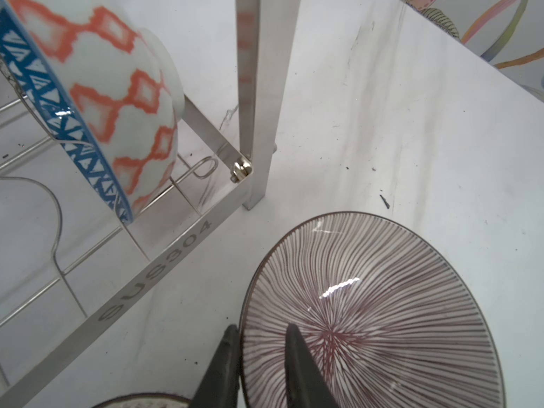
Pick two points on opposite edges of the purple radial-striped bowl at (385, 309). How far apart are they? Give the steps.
True size ≈ 11.2 cm
Edge pixels: (240, 315), (482, 315)
Size in the image = 482 − 240 = 242 px
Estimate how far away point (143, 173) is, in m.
0.100
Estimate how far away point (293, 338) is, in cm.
8.4
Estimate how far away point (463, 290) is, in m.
0.114
